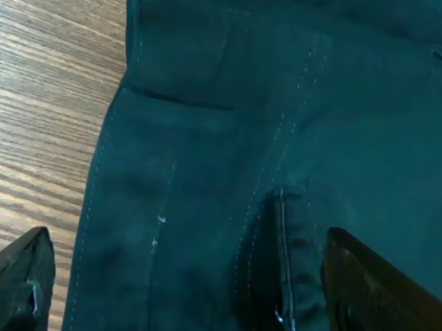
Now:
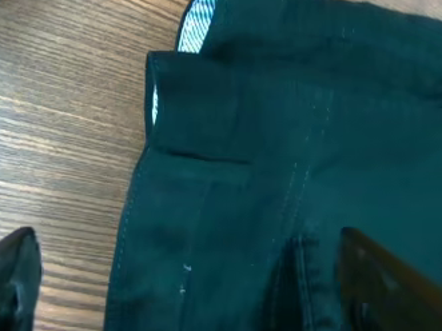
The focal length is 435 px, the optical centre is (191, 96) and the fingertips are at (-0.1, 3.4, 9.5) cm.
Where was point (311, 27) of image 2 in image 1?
out of view
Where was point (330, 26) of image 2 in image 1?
out of view
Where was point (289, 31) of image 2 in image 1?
out of view
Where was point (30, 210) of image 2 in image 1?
[35, 125]
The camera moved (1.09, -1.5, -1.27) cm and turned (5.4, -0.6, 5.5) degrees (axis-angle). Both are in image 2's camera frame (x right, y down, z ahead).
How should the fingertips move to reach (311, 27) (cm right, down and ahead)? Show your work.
In image 1: out of view, so can't triangulate
Estimated depth ≈ 21.5 cm
Right of the camera = (x - centre x) · depth / focal length = (311 - 191) · 21.5 / 435 = 5.9 cm
Down from the camera = (y - centre y) · depth / focal length = (27 - 96) · 21.5 / 435 = -3.4 cm
From the fingertips = (right, down, depth) - fingertips = (5.9, -3.4, 21.5) - (-0.1, 3.4, 9.5) = (6.0, -6.8, 12.0) cm
Would the fingertips close on that exact spot? no
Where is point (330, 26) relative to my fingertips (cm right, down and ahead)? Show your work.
In image 1: out of view, so can't triangulate
Estimated depth ≈ 22.0 cm
Right of the camera = (x - centre x) · depth / focal length = (330 - 191) · 22.0 / 435 = 7.0 cm
Down from the camera = (y - centre y) · depth / focal length = (26 - 96) · 22.0 / 435 = -3.5 cm
From the fingertips = (right, down, depth) - fingertips = (7.0, -3.5, 22.0) - (-0.1, 3.4, 9.5) = (7.1, -6.9, 12.5) cm
Would the fingertips close on that exact spot? no
